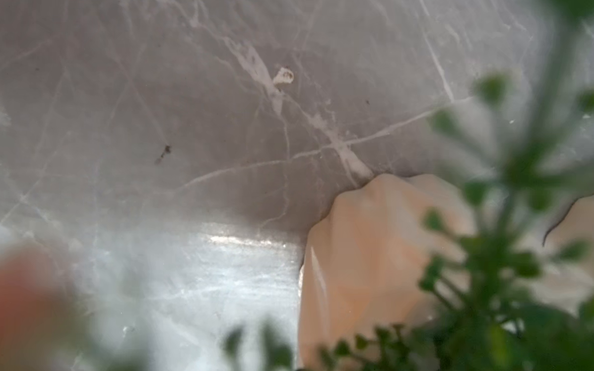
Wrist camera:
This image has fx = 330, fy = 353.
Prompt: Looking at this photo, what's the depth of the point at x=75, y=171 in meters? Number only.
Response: 0.140

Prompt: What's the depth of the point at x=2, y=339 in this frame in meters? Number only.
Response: 0.157

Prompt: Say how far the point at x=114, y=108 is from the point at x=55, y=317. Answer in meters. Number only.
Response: 0.091

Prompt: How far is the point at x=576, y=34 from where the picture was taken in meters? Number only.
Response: 0.131

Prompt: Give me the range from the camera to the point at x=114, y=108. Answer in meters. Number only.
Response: 0.134

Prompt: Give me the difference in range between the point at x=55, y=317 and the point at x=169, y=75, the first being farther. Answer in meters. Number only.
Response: 0.023

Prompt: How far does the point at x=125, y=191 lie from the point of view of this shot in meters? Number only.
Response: 0.142

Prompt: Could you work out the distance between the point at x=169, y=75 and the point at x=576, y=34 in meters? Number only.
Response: 0.166

